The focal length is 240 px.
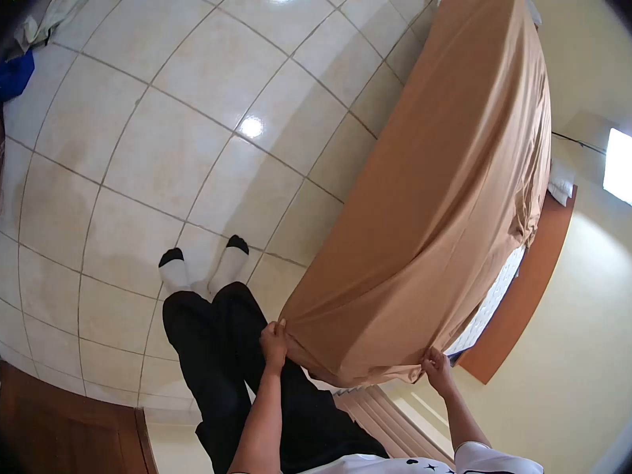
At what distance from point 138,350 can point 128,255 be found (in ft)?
1.353

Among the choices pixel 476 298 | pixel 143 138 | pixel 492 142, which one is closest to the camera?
pixel 492 142

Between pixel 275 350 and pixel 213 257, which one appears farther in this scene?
pixel 213 257

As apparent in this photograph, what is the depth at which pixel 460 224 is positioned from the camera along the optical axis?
0.415 m

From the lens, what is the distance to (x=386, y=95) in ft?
2.769

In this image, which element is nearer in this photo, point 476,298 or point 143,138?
point 143,138

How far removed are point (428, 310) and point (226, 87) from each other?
752 millimetres

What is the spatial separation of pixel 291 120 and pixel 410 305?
63.5 cm

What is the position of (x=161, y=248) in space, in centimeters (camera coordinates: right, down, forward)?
(-47.0, 3.4, 63.3)

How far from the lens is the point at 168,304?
2.068ft

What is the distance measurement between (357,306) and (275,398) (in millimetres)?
234

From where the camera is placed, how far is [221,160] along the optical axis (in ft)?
2.121

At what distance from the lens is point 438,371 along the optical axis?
40.3cm

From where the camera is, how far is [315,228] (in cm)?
97.9

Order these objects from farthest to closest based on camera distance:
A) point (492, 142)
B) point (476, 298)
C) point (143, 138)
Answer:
point (476, 298) > point (143, 138) > point (492, 142)

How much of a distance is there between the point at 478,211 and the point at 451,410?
0.423 meters

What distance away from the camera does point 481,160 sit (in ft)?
1.285

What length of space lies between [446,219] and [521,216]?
28.80 inches

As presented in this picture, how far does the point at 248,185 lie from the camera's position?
73.2cm

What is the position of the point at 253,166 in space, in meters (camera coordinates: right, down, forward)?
(-0.193, -0.216, 0.711)

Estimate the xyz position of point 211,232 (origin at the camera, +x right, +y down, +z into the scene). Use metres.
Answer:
(-0.326, -0.015, 0.716)

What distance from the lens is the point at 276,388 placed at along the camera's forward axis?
1.287 feet

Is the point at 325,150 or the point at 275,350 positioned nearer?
the point at 275,350
